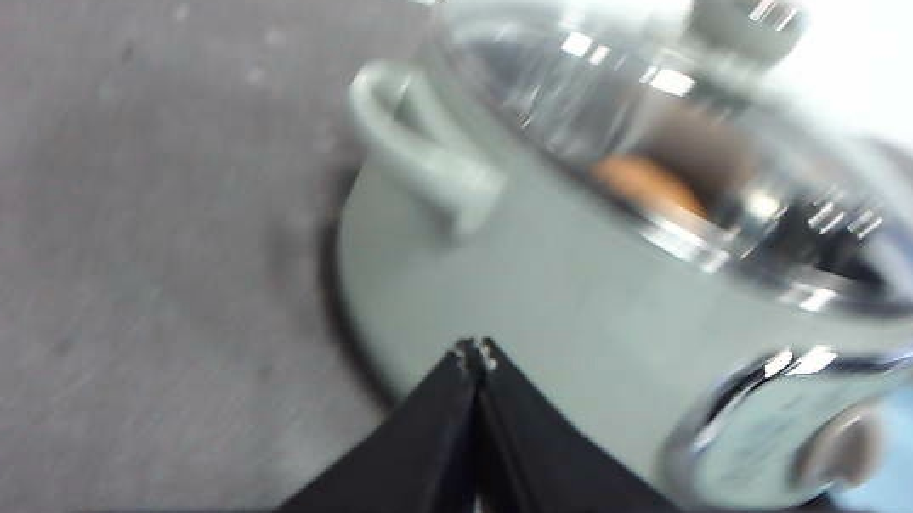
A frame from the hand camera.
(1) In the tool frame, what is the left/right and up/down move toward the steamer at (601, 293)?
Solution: In the end effector's frame, pointing the fingers straight at the steamer at (601, 293) calls for a shift of 4.0 centimetres to the right and 3.9 centimetres down.
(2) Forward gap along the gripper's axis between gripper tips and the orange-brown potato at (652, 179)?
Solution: Still 22.2 centimetres.
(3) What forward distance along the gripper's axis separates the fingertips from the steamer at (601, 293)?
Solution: Around 10.5 centimetres forward.
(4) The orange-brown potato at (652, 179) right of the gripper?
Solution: Yep.
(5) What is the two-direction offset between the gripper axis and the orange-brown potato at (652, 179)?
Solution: It's 8.1 centimetres to the right and 4.0 centimetres down in the gripper's frame.
